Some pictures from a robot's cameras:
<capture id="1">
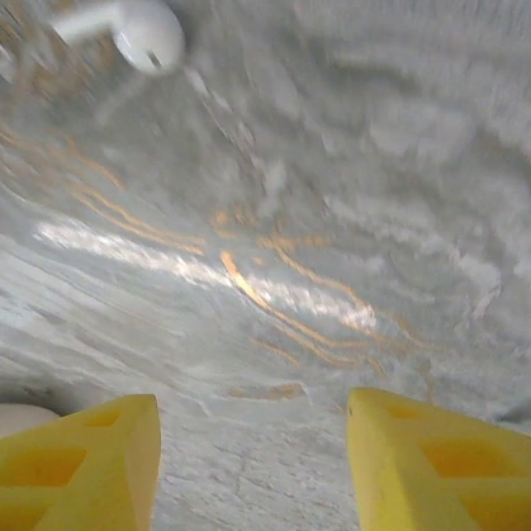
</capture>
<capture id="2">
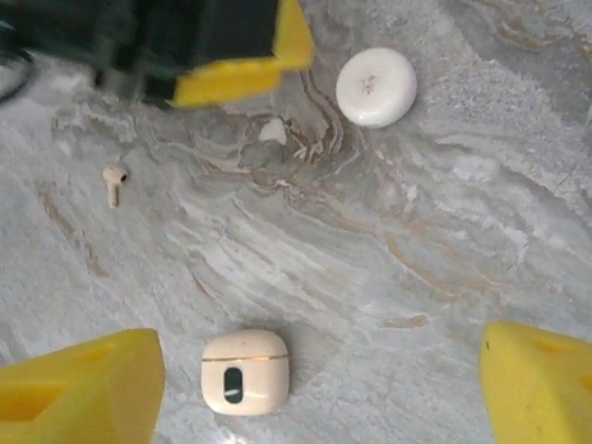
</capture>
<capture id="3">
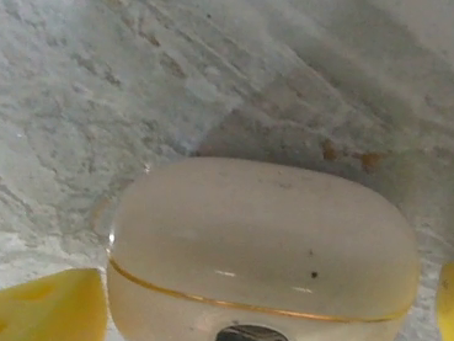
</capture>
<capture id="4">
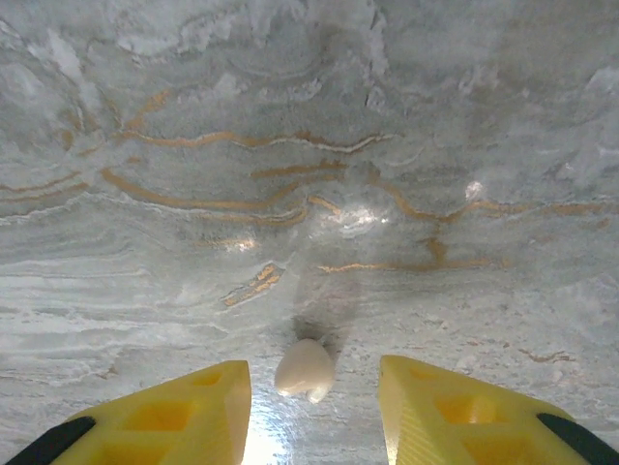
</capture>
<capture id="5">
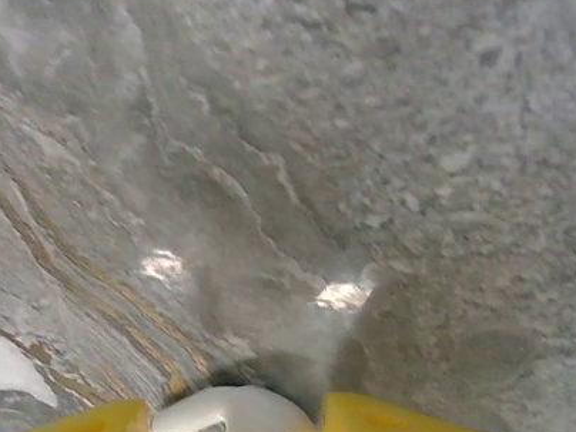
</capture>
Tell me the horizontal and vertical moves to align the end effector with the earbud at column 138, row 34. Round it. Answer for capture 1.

3 centimeters to the left, 6 centimeters up

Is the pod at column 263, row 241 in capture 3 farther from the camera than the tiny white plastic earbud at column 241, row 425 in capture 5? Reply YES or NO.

NO

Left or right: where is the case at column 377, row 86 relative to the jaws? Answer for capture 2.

right

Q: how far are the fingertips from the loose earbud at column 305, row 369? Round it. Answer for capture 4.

2 centimeters

